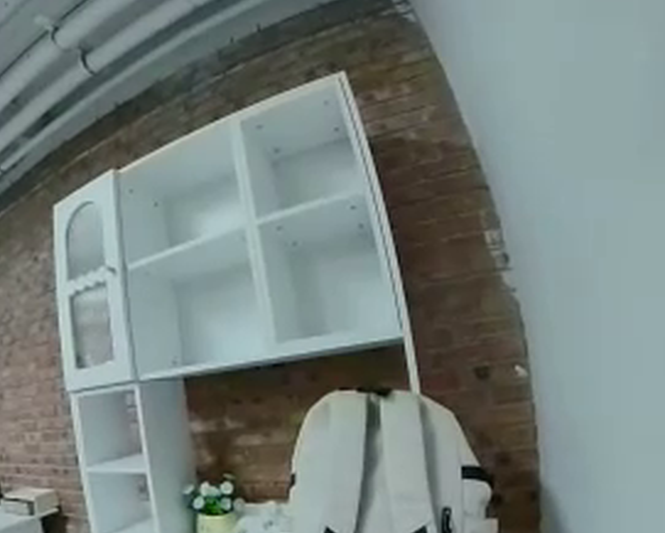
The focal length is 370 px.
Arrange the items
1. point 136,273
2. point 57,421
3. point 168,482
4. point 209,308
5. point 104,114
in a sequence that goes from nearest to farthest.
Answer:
point 168,482, point 136,273, point 209,308, point 57,421, point 104,114

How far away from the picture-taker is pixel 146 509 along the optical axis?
0.987 metres

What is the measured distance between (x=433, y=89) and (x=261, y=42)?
0.703m

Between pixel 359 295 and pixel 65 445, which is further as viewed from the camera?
pixel 65 445

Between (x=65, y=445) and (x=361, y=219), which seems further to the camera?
(x=65, y=445)

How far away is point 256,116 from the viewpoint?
3.246 ft

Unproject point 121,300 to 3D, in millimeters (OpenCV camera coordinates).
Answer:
(-575, 73, 917)

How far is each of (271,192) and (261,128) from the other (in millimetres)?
179

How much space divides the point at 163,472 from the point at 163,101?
1498 millimetres

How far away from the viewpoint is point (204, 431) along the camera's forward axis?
1110 millimetres

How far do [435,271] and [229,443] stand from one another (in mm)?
833

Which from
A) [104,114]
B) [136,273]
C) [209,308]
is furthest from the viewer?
[104,114]

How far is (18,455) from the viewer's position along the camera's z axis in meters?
1.289

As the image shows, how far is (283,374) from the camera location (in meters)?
1.106

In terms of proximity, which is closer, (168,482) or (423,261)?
(168,482)

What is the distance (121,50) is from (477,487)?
69.20 inches

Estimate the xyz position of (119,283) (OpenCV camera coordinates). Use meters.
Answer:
(-0.587, 0.025, 0.931)

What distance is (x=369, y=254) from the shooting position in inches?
42.39

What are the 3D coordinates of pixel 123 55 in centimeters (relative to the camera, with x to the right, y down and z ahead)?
(-79.5, -93.2, 137.0)

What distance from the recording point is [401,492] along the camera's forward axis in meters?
0.537

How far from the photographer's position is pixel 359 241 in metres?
1.091

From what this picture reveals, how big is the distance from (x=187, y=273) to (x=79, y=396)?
0.529 m

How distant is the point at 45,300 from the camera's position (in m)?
1.451
